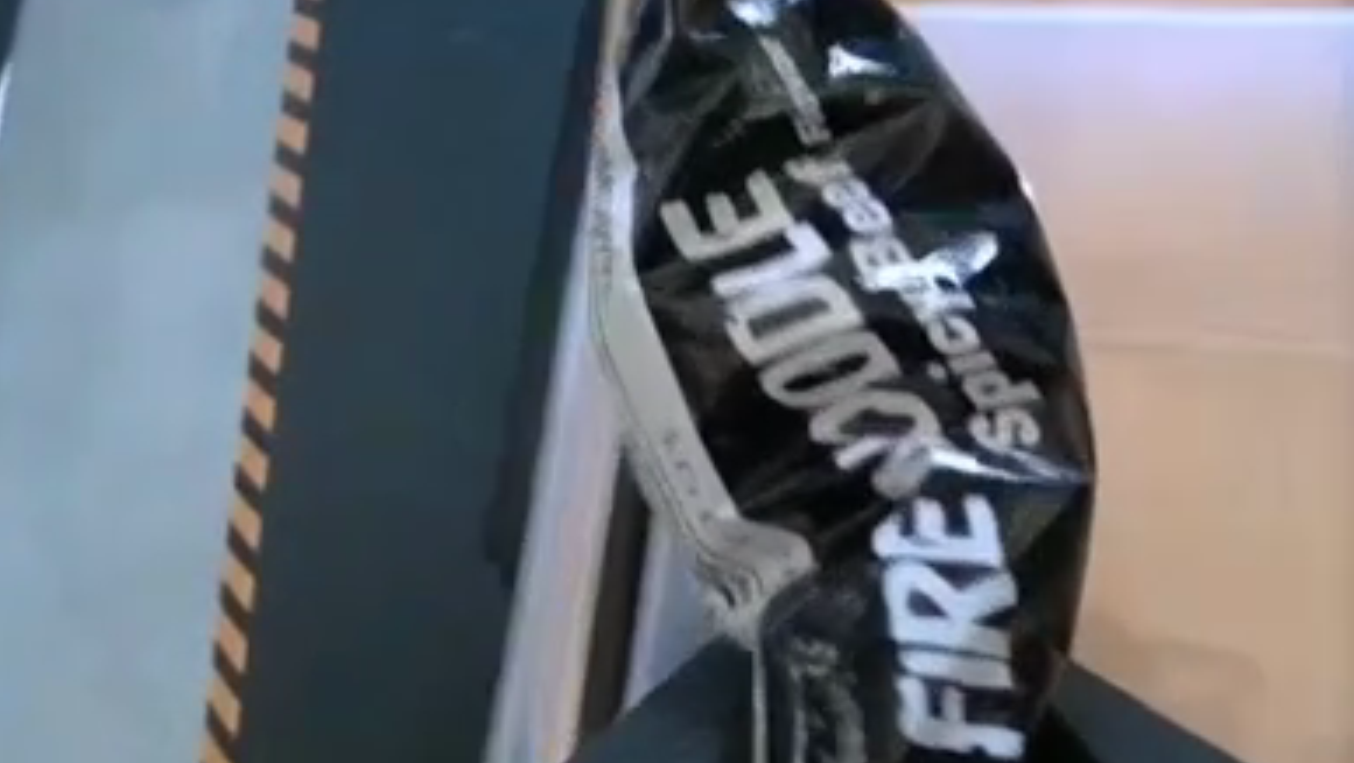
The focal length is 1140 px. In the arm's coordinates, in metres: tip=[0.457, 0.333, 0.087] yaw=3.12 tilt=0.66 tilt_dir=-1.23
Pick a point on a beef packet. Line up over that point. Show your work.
Beef packet: at (834, 313)
Spot straight below the gripper: (867, 679)
Offset right in the picture ≈ 0.003 m
Offset up in the picture ≈ 0.026 m
Picture right, in the arm's axes = (cos(yaw), sin(yaw)) = (cos(3.12), sin(3.12)) = (-1.000, 0.022)
Picture up, in the arm's axes = (-sin(yaw), cos(yaw)) = (-0.022, -1.000)
Move = offset right × picture right + offset up × picture up = 0.003 × (-1.000, 0.022) + 0.026 × (-0.022, -1.000) = (-0.004, -0.026) m
Goal = tip + move = (0.457, 0.333) + (-0.004, -0.026) = (0.453, 0.307) m
Length of the move = √((-0.004)² + (-0.026)²) = 0.026 m
Already lined up (within 0.02 m)? 0.026 ≥ 0.02, so no
